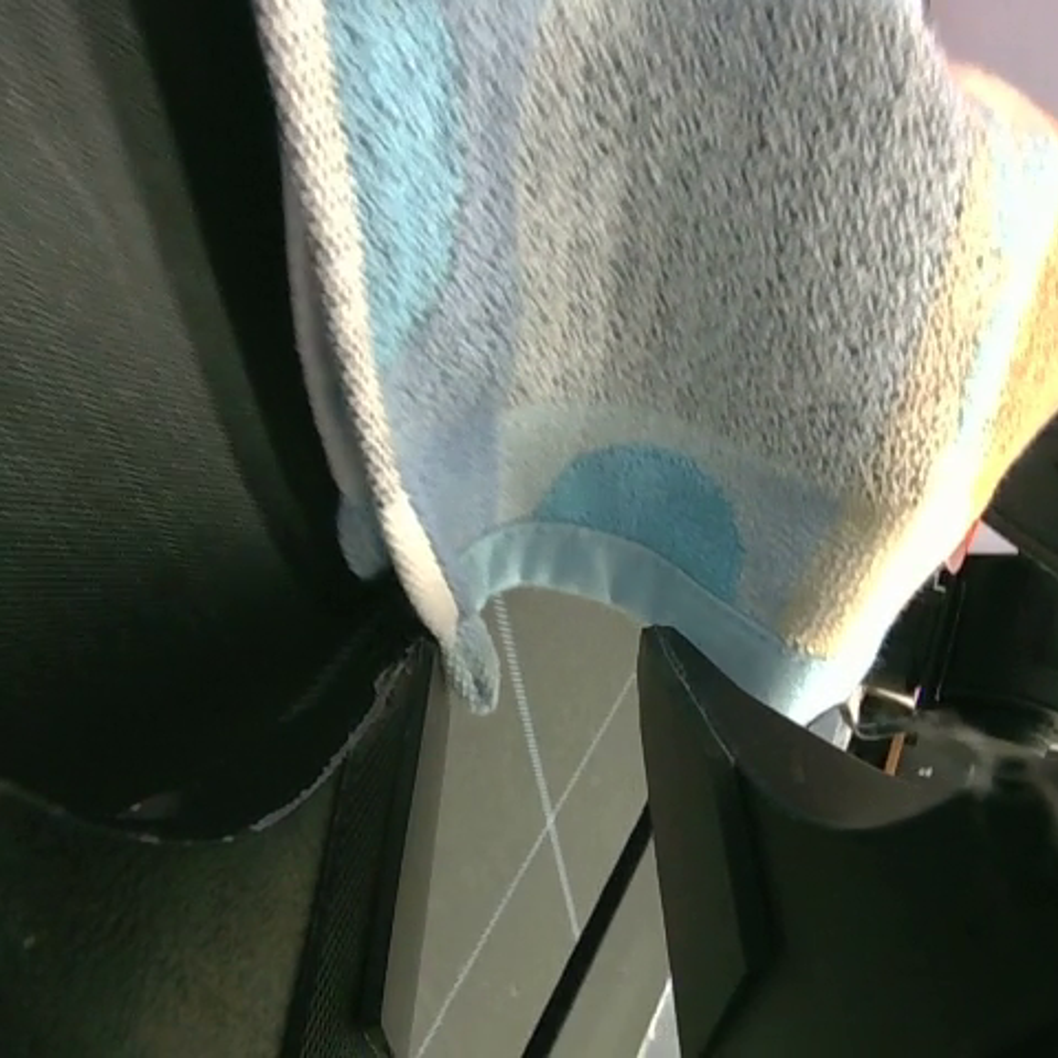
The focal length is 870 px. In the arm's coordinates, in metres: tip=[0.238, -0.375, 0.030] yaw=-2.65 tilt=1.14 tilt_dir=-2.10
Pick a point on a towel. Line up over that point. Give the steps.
Towel: at (695, 296)
Where the gripper would land: (475, 622)
Error right in the picture ≈ 0.004 m
Error up in the picture ≈ 0.058 m
Picture right, in the arm's axes = (cos(yaw), sin(yaw)) = (cos(-2.65), sin(-2.65)) = (-0.882, -0.472)
Picture up, in the arm's axes = (-sin(yaw), cos(yaw)) = (0.472, -0.882)
Move = error right · picture right + error up · picture up = 0.004 · (-0.882, -0.472) + 0.058 · (0.472, -0.882) = (0.024, -0.053) m
New position = tip + move = (0.238, -0.375) + (0.024, -0.053) = (0.262, -0.428) m
Length of the move = √(0.024² + (-0.053)²) = 0.058 m
Lined up before moving (within 0.02 m)? 0.058 ≥ 0.02, so no
